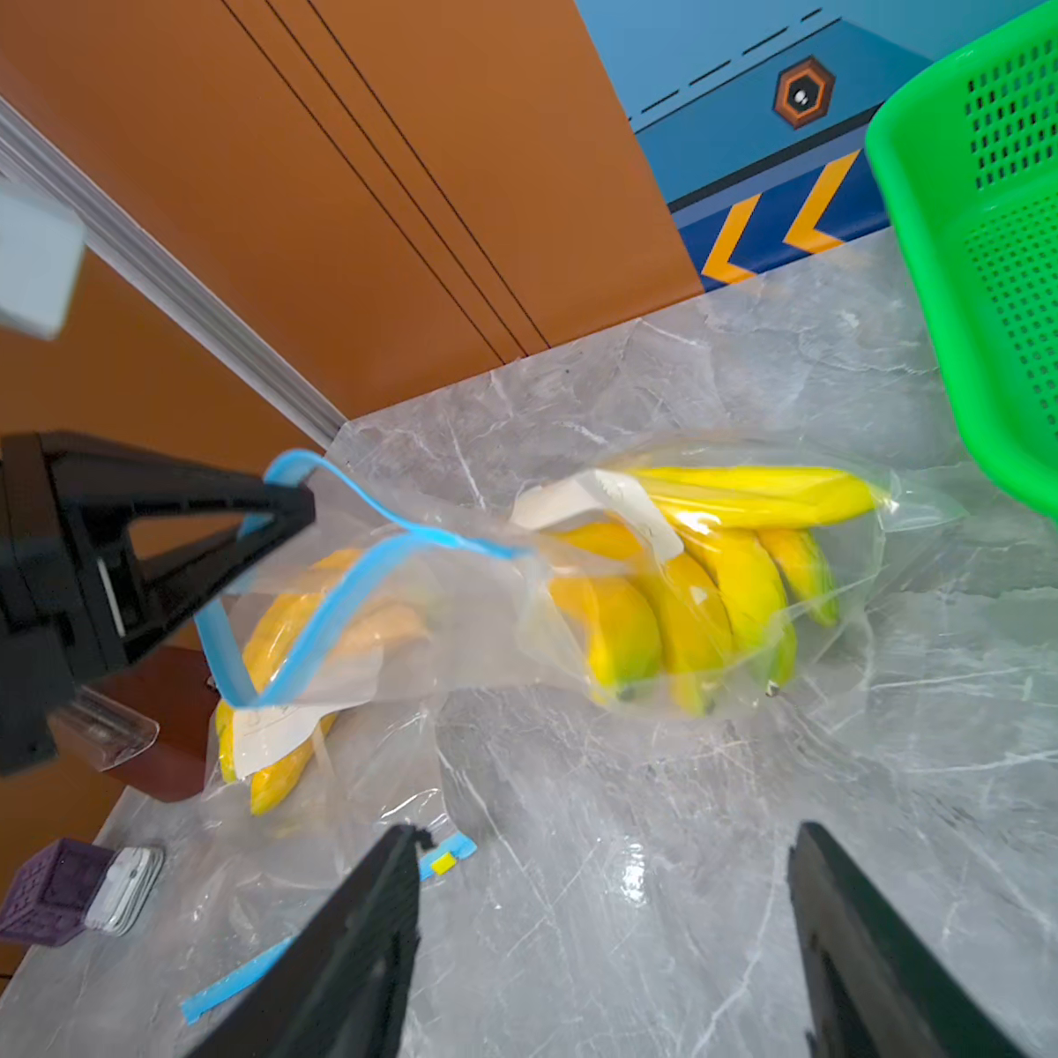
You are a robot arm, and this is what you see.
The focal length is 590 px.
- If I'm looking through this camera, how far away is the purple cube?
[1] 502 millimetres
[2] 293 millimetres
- [1]
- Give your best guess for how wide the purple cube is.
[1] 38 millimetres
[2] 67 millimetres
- [2]
